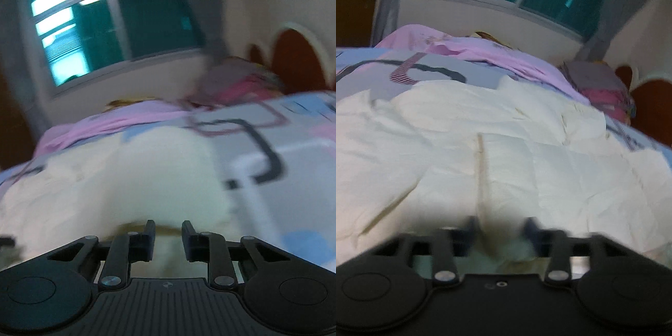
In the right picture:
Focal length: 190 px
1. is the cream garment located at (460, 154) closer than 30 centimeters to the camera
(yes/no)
yes
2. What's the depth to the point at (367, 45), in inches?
about 42.0 inches
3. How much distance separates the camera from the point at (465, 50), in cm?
about 48.5 centimeters
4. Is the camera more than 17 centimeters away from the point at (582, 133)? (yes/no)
yes
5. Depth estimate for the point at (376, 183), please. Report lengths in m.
about 0.127 meters
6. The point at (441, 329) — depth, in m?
about 0.035 meters
